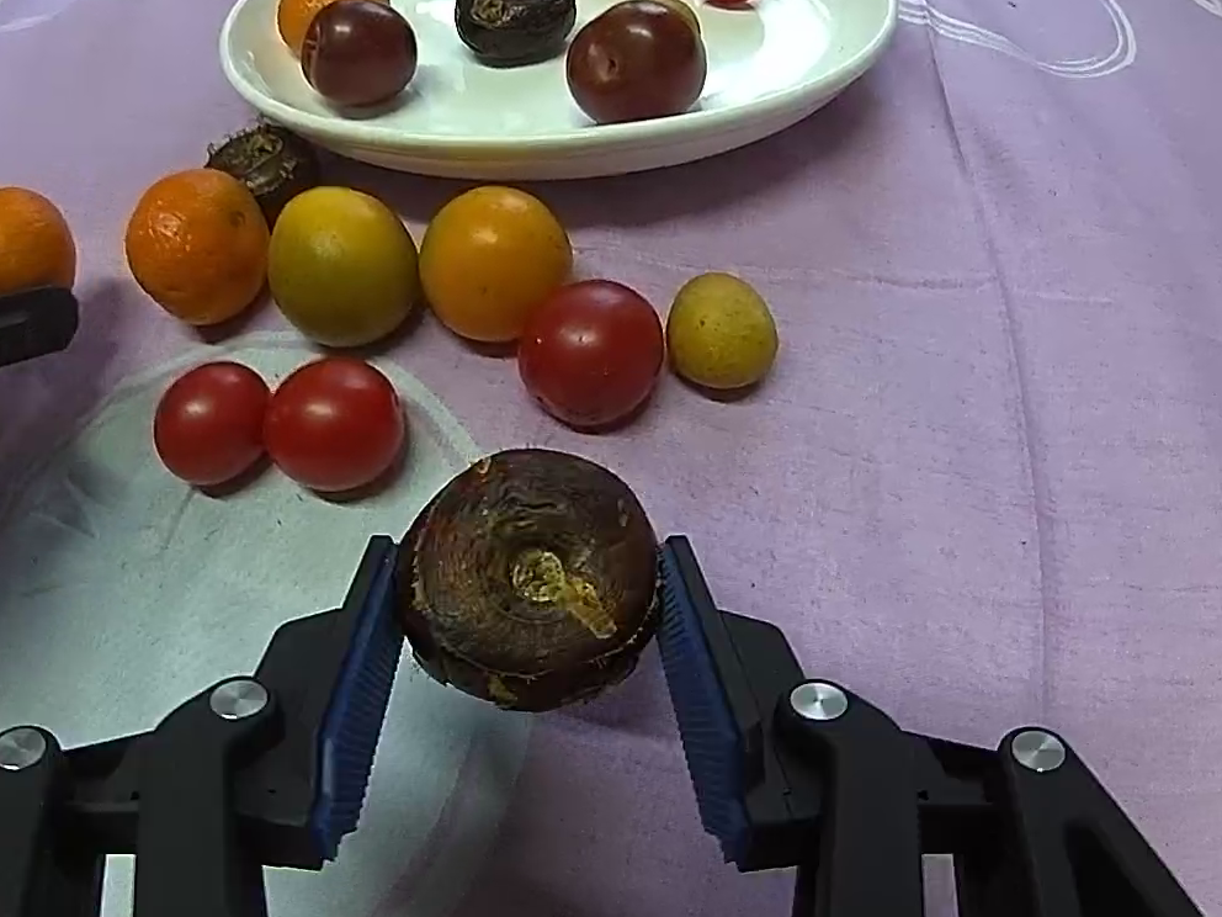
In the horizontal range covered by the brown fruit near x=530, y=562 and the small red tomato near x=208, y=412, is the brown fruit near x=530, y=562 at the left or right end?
Right.
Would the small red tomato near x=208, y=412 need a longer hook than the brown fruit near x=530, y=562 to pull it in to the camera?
Yes.
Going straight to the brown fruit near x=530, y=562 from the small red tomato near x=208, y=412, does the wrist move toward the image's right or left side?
Right.
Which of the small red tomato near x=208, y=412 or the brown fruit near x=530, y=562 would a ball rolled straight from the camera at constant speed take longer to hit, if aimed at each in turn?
The small red tomato.
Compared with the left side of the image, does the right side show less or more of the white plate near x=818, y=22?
More.
